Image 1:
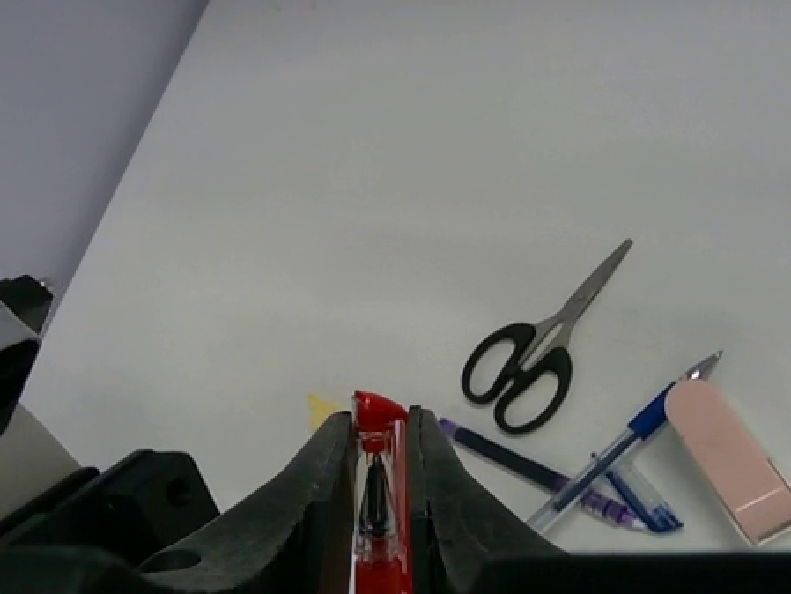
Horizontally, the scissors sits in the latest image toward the right.
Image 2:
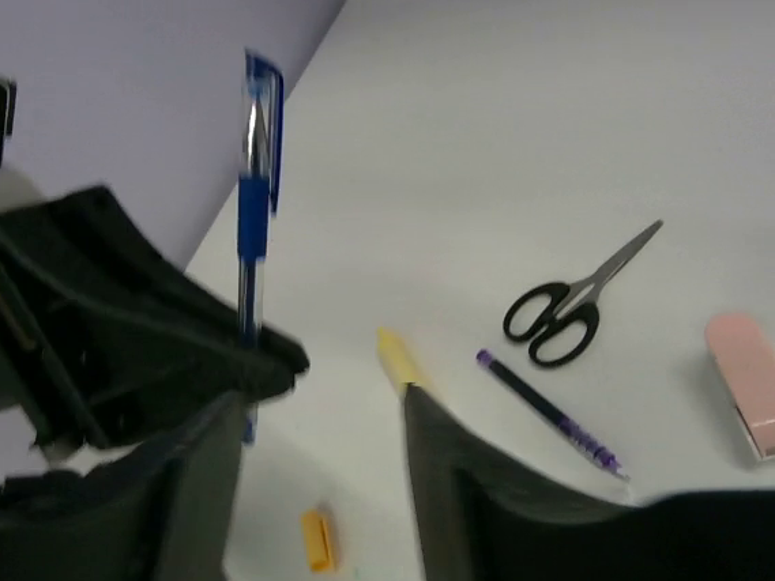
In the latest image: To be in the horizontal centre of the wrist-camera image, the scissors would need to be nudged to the left.
